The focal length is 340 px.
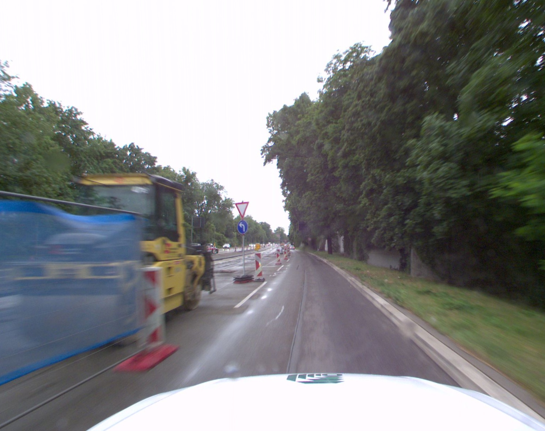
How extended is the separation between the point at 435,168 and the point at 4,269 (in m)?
8.69

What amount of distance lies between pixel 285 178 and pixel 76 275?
45.9m

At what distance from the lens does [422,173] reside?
33.5 ft

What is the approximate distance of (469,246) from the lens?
14.2 meters

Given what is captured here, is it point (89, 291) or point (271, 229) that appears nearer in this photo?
point (89, 291)

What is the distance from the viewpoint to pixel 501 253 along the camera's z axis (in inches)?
513

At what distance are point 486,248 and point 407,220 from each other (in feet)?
15.9

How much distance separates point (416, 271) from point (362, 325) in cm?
1159

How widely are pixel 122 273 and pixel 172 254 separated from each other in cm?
262

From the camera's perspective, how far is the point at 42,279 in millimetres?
3453

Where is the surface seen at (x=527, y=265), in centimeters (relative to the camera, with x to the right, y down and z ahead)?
(810, 153, 983)

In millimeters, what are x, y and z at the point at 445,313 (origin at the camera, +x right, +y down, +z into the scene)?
(3398, 1878, 6178)

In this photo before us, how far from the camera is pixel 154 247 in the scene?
6.60 m

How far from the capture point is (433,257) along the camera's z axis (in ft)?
49.8

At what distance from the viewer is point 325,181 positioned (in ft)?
121

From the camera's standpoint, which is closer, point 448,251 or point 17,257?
point 17,257

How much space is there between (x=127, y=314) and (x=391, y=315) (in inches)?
189

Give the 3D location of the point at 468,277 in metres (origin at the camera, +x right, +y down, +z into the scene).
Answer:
(8.74, 2.66, 14.05)

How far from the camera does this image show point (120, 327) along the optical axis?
4.48 m

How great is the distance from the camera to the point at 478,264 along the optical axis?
45.4ft

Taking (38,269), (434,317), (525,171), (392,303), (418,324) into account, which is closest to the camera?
(38,269)

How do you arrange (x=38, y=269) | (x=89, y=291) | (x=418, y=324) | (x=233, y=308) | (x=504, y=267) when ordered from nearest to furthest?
(x=38, y=269), (x=89, y=291), (x=418, y=324), (x=233, y=308), (x=504, y=267)

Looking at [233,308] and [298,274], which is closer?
[233,308]
